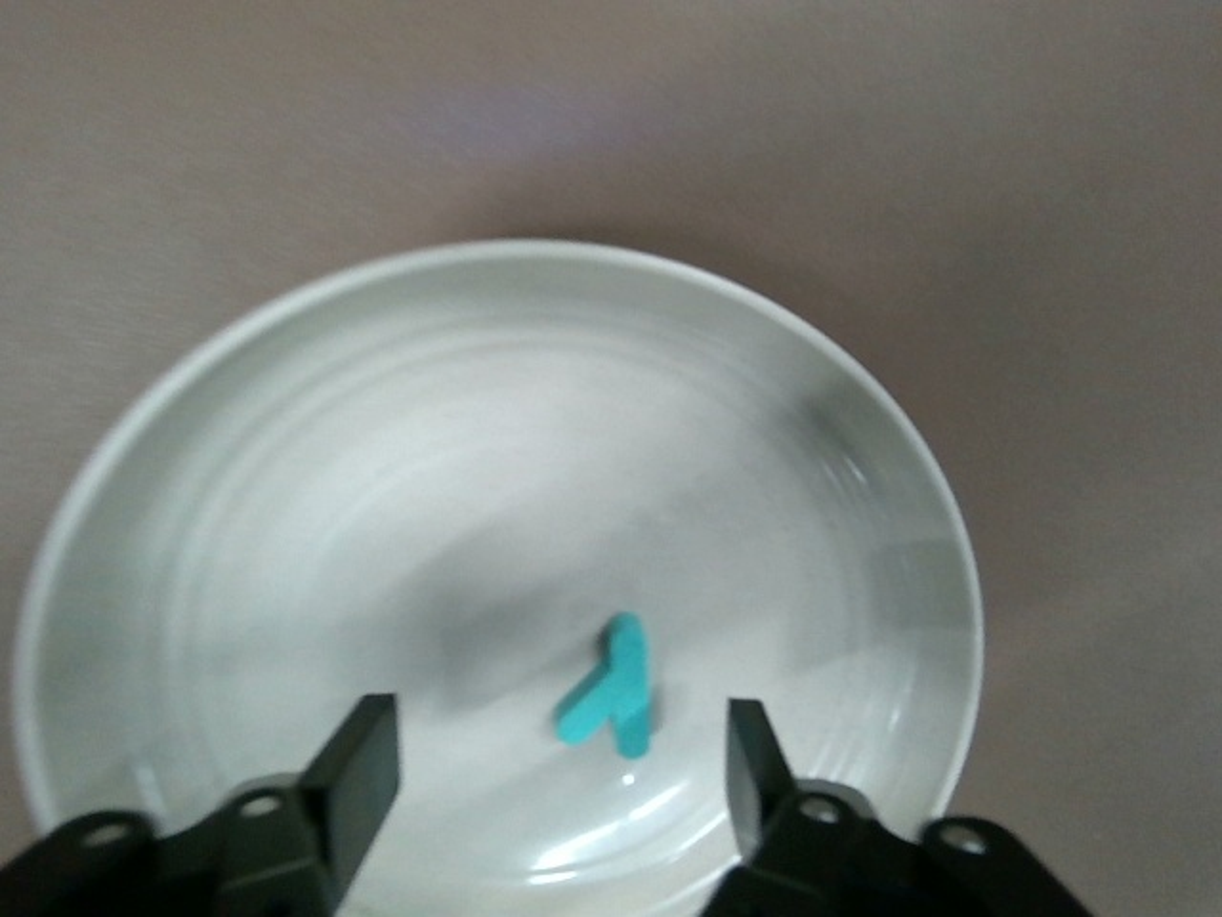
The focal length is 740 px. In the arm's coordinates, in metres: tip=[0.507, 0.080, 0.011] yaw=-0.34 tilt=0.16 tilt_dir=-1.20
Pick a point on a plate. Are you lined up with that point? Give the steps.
Plate: at (455, 457)
Where the gripper would land: (564, 705)
Gap right in the image ≈ -0.022 m
Gap up in the image ≈ 0.061 m
Image right, in the arm's axes = (cos(yaw), sin(yaw)) = (cos(-0.34), sin(-0.34)) = (0.943, -0.333)
Image up, in the arm's axes = (-sin(yaw), cos(yaw)) = (0.333, 0.943)
Move = gap right * image right + gap up * image up = -0.022 * (0.943, -0.333) + 0.061 * (0.333, 0.943) = (0.000, 0.065) m
Goal = tip + move = (0.507, 0.080) + (0.000, 0.065) = (0.507, 0.145) m
Distance to move = sqrt(0.000^2 + 0.065^2) = 0.065 m
Lined up (within 0.02 m)? 0.065 >= 0.02, so no
